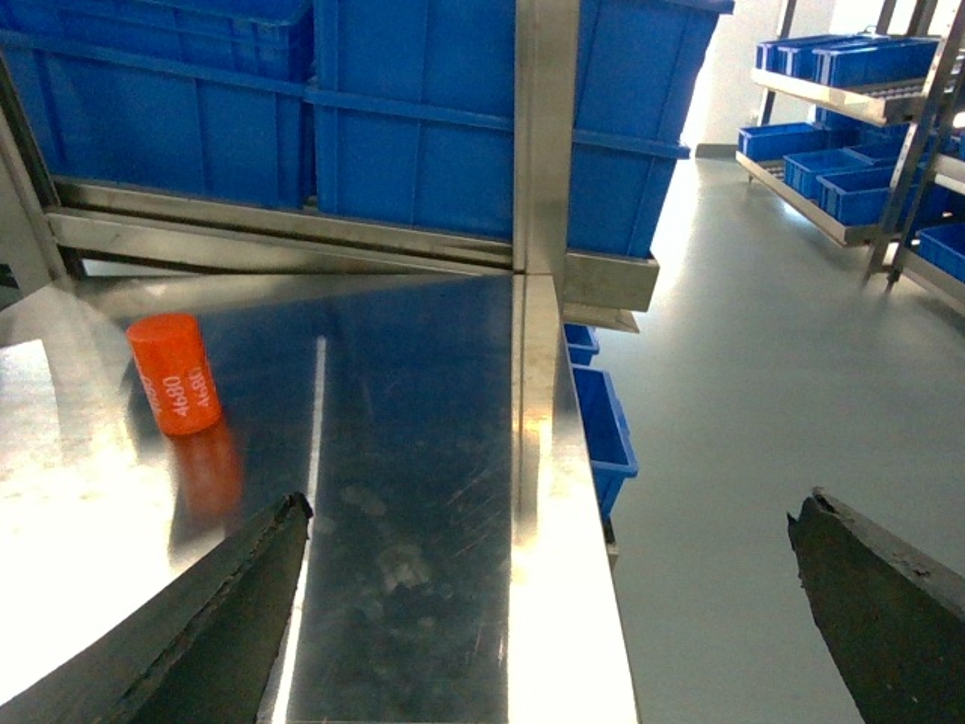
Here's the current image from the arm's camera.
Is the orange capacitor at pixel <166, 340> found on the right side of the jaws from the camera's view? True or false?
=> False.
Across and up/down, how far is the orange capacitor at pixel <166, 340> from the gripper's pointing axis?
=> Left by 24.2 cm and down by 12.2 cm.
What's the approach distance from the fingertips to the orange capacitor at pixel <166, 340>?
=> Approximately 30.1 cm.
